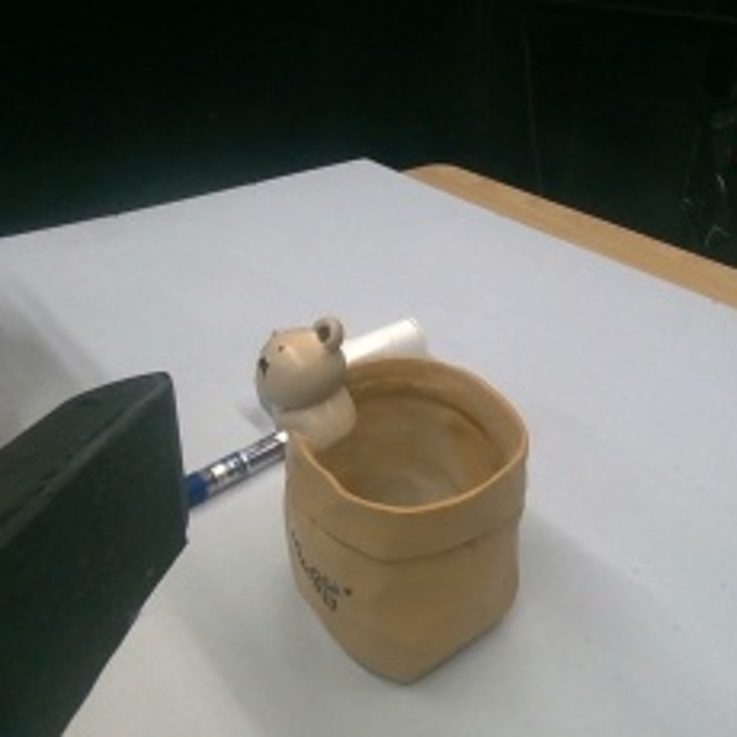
Q1. Would you say the cream bear figurine located at x=302, y=363 is wider than 1 centimetre?
A1. yes

Q2. Give the depth of the cream bear figurine located at x=302, y=363 relative to the camera. No need to be exact.
A2. 20 centimetres

